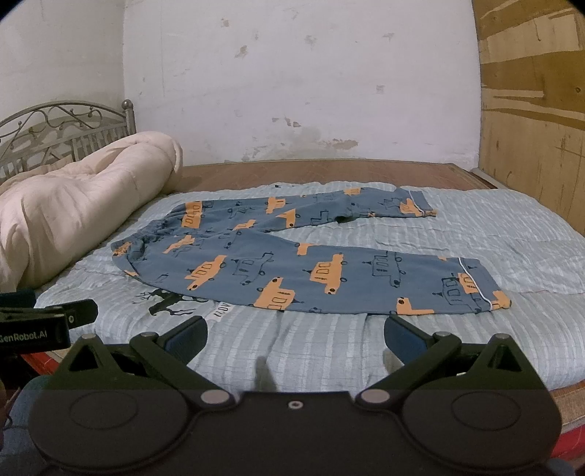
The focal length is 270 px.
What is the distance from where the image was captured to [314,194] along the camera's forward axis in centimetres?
66.9

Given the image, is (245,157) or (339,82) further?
(245,157)

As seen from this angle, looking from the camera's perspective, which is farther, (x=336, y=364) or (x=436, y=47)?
(x=436, y=47)

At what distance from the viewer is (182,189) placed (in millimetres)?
1128

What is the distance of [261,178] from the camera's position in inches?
45.41

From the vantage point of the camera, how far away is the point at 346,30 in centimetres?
109.3

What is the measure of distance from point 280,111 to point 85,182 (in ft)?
3.758

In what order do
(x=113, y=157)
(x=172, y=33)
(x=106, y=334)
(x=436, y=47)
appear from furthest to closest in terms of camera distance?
(x=172, y=33) > (x=436, y=47) > (x=113, y=157) > (x=106, y=334)

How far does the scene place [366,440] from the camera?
0.135ft

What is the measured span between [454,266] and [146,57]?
6.841ft

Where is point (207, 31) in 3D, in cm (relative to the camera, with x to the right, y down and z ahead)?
(-54.1, -133.4, 119.3)

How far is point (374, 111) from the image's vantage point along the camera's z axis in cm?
129.6

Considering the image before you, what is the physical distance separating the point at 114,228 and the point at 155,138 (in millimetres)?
480

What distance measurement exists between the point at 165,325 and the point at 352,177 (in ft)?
3.220

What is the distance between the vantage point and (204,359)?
0.221 metres

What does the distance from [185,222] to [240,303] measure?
34.7 cm

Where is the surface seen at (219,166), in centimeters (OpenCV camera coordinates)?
(-45.3, -49.9, 150.6)

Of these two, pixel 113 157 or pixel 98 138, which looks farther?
pixel 98 138

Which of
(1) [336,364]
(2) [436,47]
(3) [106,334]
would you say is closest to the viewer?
(1) [336,364]

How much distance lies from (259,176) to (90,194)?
0.766m

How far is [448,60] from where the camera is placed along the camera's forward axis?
3.395 ft

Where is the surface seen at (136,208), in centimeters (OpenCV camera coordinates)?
(-49.4, -13.0, 73.1)

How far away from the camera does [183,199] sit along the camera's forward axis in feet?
2.542
